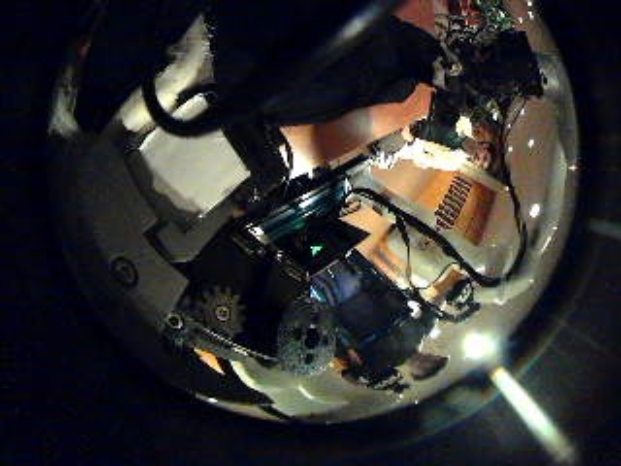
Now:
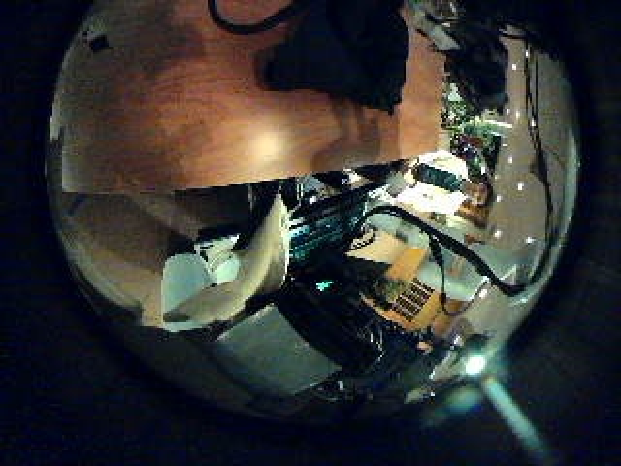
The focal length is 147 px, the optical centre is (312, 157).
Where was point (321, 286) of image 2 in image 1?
[314, 250]
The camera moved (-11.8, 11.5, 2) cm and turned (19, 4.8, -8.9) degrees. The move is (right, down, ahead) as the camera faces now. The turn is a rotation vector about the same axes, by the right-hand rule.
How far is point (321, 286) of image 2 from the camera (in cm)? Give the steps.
In image 1: (314, 250)
Lens distortion: too large to triangulate
Estimated depth ~ 33.1 cm
